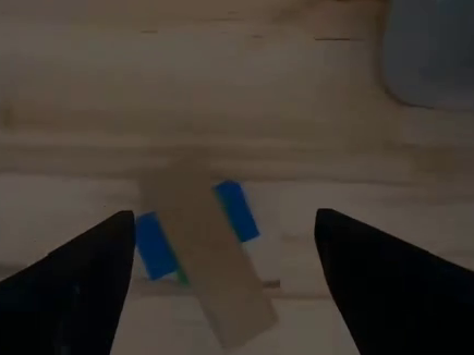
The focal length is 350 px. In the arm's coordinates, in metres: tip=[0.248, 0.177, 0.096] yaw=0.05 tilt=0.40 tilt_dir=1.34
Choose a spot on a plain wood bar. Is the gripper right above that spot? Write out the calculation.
Plain wood bar: at (209, 251)
Spot straight below the gripper: (212, 212)
Offset right in the picture ≈ -0.001 m
Offset up in the picture ≈ -0.015 m
Picture right, in the arm's axes = (cos(yaw), sin(yaw)) = (cos(0.05), sin(0.05)) = (0.999, 0.050)
Picture up, in the arm's axes = (-sin(yaw), cos(yaw)) = (-0.050, 0.999)
Move = offset right * picture right + offset up * picture up = -0.001 * (0.999, 0.050) + (-0.015) * (-0.050, 0.999) = (0.000, -0.015) m
Goal = tip + move = (0.248, 0.177) + (0.000, -0.015) = (0.248, 0.162) m
Distance to move = sqrt(0.000^2 + (-0.015)^2) = 0.015 m
Lined up (within 0.02 m)? 0.015 < 0.02, so yes
